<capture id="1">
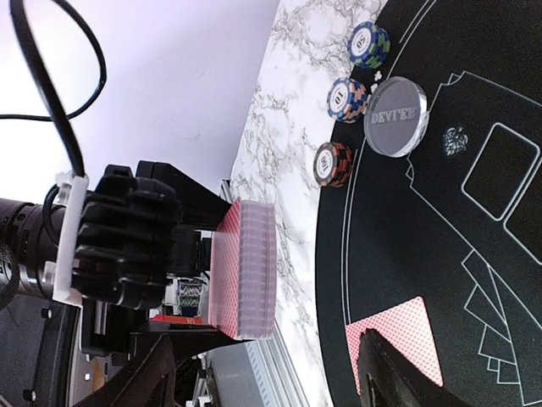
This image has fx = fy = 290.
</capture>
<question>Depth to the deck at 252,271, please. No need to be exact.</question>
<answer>12 cm from the camera.</answer>
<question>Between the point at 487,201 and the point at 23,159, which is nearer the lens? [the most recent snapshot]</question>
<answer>The point at 487,201 is closest.</answer>
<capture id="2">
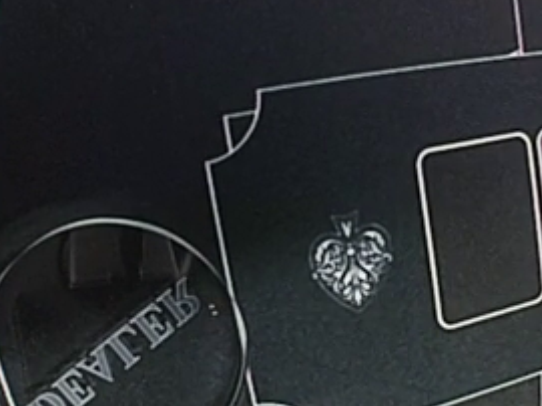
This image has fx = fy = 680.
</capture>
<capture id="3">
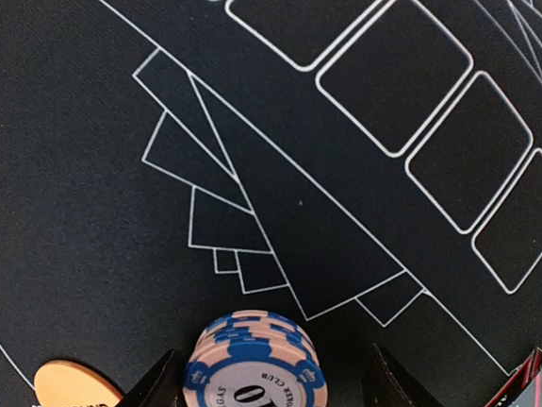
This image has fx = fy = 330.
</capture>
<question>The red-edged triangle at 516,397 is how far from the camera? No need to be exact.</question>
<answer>Around 9 cm.</answer>
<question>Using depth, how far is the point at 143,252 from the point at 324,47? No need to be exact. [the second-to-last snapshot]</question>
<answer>approx 6 cm</answer>
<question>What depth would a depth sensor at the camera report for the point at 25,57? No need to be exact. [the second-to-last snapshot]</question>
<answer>Roughly 14 cm.</answer>
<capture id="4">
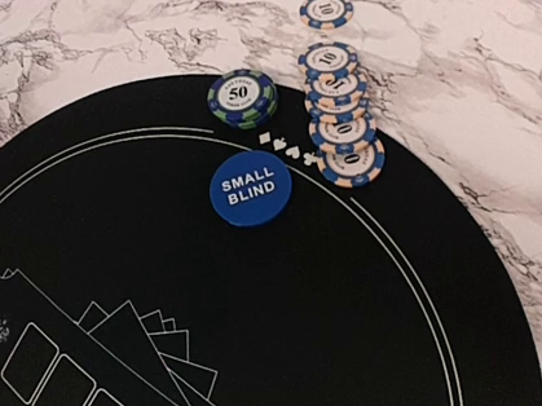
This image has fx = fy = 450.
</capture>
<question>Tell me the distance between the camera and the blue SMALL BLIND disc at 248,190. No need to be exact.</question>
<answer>The depth is 26 cm.</answer>
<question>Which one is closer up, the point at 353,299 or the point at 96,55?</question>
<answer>The point at 353,299 is closer.</answer>
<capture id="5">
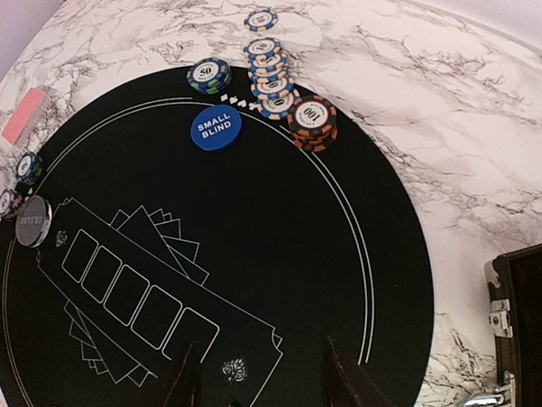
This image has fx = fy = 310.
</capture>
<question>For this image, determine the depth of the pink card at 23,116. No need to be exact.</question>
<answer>Maybe 34 cm.</answer>
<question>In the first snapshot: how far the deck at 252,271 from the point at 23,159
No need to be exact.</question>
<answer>About 74 cm.</answer>
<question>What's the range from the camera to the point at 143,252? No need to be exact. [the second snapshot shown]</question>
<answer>It's about 15 cm away.</answer>
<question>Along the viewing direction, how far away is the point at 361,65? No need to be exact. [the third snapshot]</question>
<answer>Roughly 9 cm.</answer>
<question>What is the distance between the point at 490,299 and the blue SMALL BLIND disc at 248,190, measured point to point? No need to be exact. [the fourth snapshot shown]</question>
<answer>approx 15 cm</answer>
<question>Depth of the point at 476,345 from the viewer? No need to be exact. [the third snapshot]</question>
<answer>I'd estimate 10 cm.</answer>
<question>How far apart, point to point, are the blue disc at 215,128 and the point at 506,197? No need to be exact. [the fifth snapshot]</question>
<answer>Estimated: 26 cm.</answer>
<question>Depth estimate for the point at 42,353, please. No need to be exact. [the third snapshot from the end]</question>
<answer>I'd say 10 cm.</answer>
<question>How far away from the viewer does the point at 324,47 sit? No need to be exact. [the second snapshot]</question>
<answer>It's about 15 cm away.</answer>
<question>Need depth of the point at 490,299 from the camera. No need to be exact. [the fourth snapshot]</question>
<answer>I'd say 21 cm.</answer>
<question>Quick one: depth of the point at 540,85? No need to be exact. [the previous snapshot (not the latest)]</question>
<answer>Around 26 cm.</answer>
